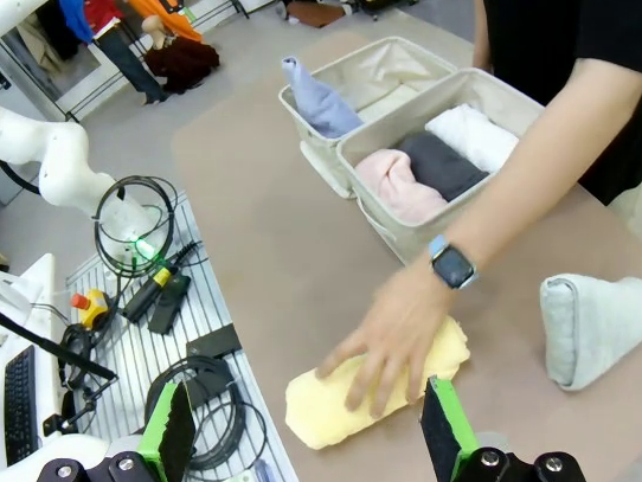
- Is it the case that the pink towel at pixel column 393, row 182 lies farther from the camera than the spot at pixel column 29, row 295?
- No
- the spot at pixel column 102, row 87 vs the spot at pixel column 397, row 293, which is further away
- The spot at pixel column 102, row 87
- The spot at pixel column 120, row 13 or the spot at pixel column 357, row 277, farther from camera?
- The spot at pixel column 120, row 13
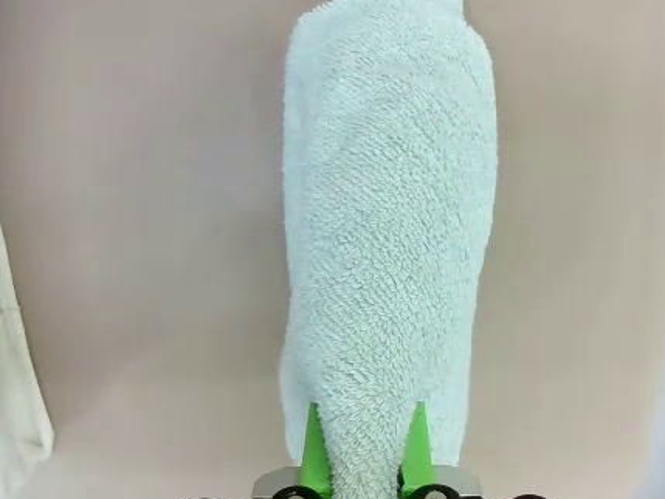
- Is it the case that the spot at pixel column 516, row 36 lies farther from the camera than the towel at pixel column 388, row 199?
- Yes
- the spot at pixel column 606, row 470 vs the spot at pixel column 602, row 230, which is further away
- The spot at pixel column 606, row 470
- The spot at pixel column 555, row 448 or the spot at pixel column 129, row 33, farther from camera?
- The spot at pixel column 555, row 448
